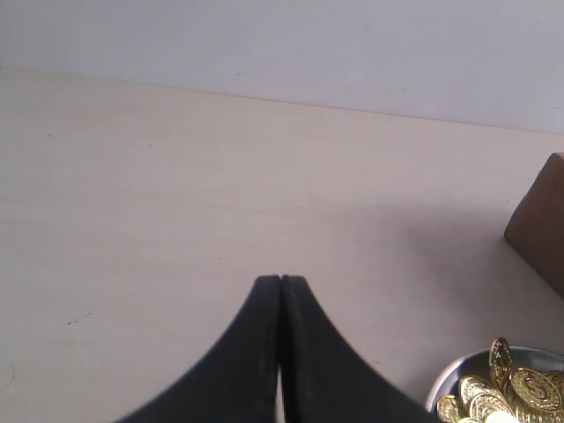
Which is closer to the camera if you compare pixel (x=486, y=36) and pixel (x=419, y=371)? pixel (x=419, y=371)
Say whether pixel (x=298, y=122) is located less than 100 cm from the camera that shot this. yes
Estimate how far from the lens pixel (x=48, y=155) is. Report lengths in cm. 47
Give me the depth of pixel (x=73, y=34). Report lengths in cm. 60
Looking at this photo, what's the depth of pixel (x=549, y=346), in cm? 35
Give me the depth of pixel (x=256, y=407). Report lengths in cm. 6
